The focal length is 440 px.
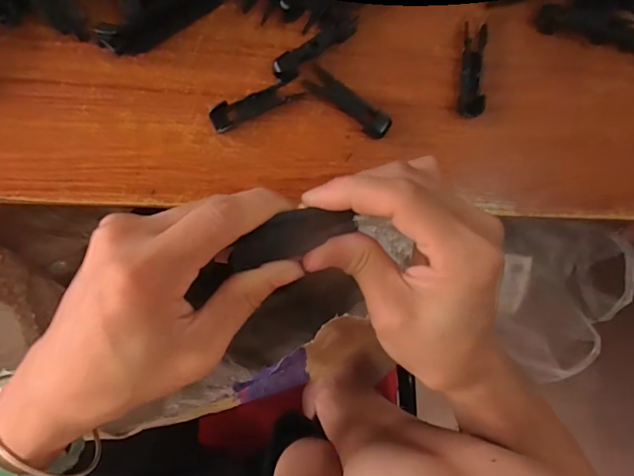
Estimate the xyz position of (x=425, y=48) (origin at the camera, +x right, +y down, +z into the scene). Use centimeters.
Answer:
(6.6, -11.6, 27.1)

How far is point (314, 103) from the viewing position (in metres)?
0.261

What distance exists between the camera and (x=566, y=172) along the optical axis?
0.292 meters

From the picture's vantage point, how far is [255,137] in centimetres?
25.7

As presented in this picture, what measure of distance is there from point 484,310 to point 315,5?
191 mm

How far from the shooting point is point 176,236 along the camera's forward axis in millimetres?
158

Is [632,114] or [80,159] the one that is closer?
[80,159]

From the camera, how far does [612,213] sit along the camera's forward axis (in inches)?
11.55

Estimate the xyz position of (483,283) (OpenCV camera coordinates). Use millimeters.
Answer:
(65, 18, 173)

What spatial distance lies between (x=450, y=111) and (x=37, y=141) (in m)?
0.237

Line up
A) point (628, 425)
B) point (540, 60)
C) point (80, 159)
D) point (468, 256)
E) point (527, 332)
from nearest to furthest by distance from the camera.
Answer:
point (468, 256) → point (80, 159) → point (540, 60) → point (527, 332) → point (628, 425)

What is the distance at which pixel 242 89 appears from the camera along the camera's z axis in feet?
0.840

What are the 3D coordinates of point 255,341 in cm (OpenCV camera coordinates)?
(-6.5, 10.8, 46.4)

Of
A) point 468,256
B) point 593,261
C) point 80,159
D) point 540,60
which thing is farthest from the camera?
point 593,261

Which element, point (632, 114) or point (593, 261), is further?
point (593, 261)

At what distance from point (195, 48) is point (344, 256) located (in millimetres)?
154

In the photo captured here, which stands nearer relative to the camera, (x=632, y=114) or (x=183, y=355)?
(x=183, y=355)

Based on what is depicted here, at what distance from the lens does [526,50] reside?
0.915ft

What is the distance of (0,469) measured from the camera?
0.590ft

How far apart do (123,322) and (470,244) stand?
13.0 cm

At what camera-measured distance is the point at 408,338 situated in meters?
0.191

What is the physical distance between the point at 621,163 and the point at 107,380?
1.077ft

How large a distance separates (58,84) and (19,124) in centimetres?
3.0
